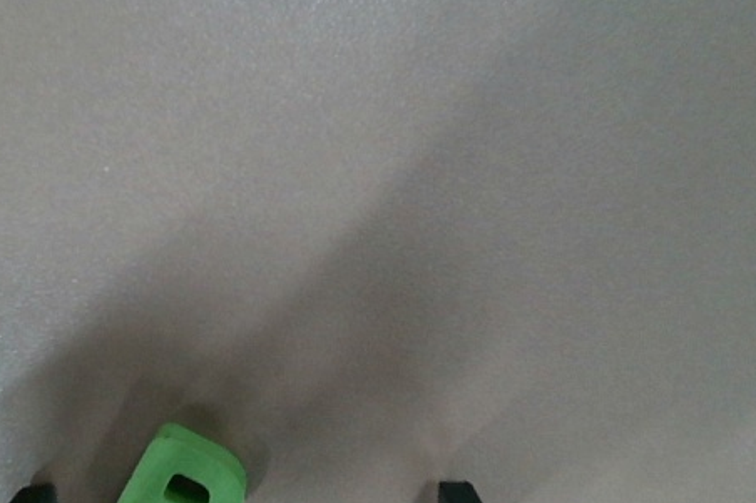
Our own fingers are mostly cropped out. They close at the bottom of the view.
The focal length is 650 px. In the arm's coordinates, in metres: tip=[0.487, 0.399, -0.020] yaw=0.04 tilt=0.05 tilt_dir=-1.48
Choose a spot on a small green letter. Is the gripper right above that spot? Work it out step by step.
Small green letter: pixel (183, 495)
Spot straight below the gripper: (247, 495)
Error right in the image: about -0.013 m
Error up in the image: about 0.011 m
Image right, in the arm's axes = (cos(yaw), sin(yaw)) = (cos(0.04), sin(0.04)) = (0.999, 0.040)
Image up, in the arm's axes = (-sin(yaw), cos(yaw)) = (-0.040, 0.999)
Move = error right * image right + error up * image up = -0.013 * (0.999, 0.040) + 0.011 * (-0.040, 0.999) = (-0.013, 0.010) m
Goal = tip + move = (0.487, 0.399) + (-0.013, 0.010) = (0.474, 0.409) m
Length of the move = sqrt((-0.013)^2 + 0.010^2) = 0.016 m
Lined up (within 0.02 m)? 0.016 < 0.02, so yes
